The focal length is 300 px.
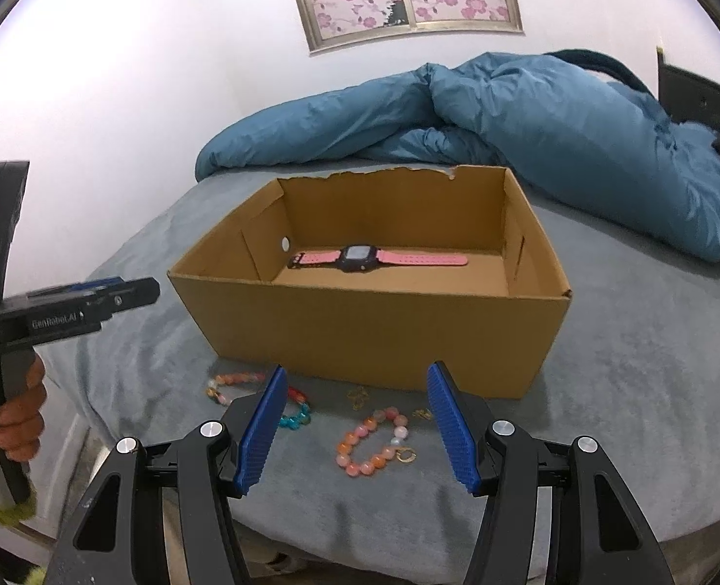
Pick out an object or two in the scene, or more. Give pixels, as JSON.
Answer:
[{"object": "orange bead bracelet", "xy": [372, 441]}]

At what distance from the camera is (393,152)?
0.684m

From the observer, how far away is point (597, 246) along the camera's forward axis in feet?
1.071

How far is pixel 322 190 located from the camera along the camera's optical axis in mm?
364

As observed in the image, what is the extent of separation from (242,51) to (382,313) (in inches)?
92.44

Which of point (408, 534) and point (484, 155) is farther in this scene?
point (484, 155)

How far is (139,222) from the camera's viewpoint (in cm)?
127.7

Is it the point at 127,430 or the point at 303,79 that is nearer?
the point at 127,430

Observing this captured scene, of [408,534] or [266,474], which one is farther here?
[266,474]

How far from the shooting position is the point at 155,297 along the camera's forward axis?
0.170 m

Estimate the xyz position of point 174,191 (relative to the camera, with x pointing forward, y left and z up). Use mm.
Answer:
(1461, 1099, 607)

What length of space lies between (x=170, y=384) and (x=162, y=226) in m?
0.573

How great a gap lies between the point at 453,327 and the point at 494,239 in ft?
0.743

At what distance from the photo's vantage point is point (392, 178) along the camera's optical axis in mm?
332

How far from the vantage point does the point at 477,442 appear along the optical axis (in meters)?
0.069

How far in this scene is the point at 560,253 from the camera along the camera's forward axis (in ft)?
1.085

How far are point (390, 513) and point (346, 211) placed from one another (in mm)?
333

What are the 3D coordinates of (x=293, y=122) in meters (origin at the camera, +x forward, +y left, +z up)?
(0.691, 0.175, 0.453)
